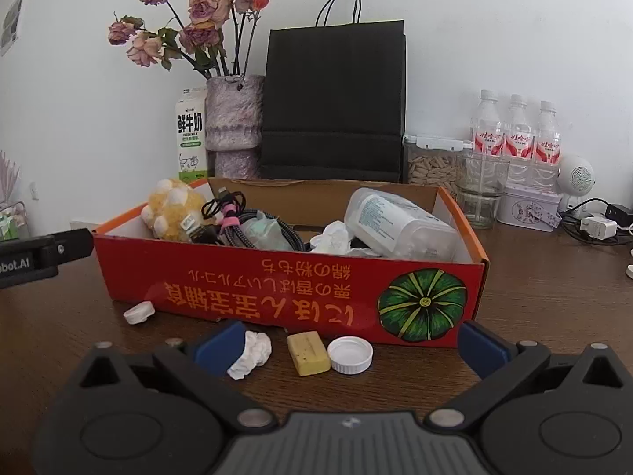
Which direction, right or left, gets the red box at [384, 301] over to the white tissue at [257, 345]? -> left
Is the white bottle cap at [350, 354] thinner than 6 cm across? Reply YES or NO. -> YES
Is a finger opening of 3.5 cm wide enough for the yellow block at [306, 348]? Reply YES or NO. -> YES
